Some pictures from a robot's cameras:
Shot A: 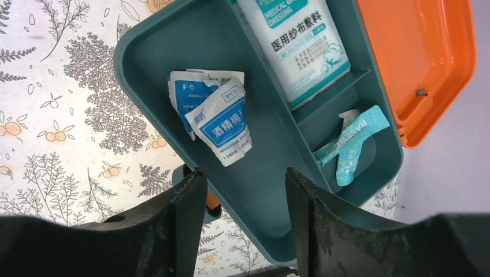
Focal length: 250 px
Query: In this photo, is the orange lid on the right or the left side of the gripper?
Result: Right.
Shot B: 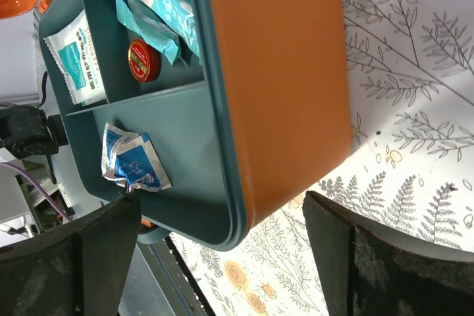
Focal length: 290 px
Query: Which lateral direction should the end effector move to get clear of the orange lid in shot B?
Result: Right.
